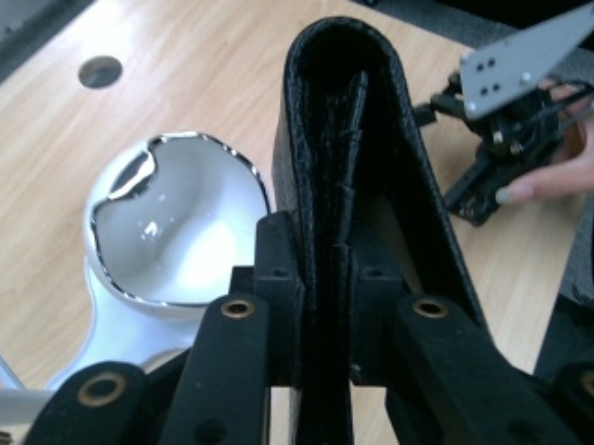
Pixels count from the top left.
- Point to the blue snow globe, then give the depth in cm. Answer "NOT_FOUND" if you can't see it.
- NOT_FOUND
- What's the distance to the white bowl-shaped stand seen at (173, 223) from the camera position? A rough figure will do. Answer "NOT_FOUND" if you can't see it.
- Estimated at 35 cm.
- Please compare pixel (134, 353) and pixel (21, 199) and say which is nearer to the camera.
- Pixel (134, 353) is in front.
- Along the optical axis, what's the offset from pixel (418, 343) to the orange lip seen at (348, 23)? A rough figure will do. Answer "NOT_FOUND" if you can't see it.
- NOT_FOUND
